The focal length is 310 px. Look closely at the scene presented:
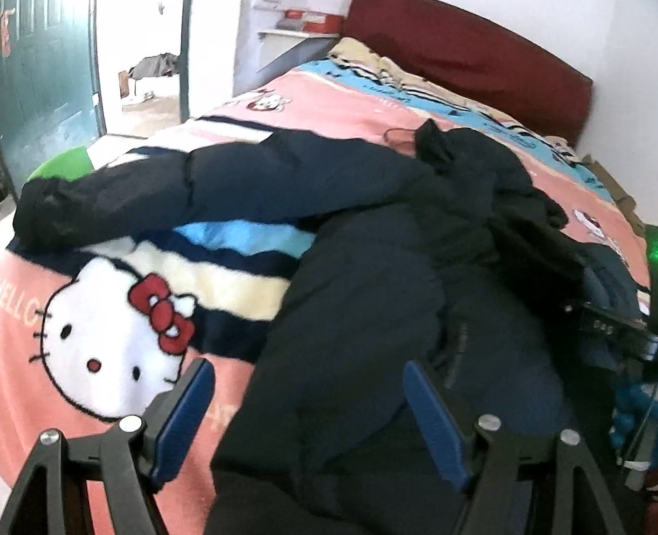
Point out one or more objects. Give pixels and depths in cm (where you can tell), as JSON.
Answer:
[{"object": "large dark navy puffer jacket", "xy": [365, 292], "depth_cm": 22.6}, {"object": "pink striped Hello Kitty blanket", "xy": [109, 342], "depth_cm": 18.0}, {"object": "green door", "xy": [34, 56]}, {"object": "dark red headboard", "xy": [465, 56], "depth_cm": 121.0}]

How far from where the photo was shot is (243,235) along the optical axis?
0.319 metres

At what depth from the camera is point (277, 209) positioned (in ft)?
1.032

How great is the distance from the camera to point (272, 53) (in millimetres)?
1168

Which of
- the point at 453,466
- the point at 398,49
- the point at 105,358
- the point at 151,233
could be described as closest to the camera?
the point at 453,466

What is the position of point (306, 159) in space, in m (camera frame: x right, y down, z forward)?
(-0.025, -0.123, 0.335)

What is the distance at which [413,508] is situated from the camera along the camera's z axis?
109 mm

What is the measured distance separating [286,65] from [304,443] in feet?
5.113

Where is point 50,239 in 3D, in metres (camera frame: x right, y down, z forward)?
(-0.268, -0.030, 0.207)

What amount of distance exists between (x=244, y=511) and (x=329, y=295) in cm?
15.3

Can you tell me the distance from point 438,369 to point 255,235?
22.7cm

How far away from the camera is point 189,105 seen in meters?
1.205

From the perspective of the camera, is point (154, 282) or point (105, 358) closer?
point (105, 358)

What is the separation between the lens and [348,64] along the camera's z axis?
117.6cm

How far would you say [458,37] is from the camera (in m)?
1.158

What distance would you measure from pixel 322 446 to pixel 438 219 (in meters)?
0.305

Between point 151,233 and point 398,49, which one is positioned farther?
point 398,49

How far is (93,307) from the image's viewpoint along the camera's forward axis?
192 millimetres
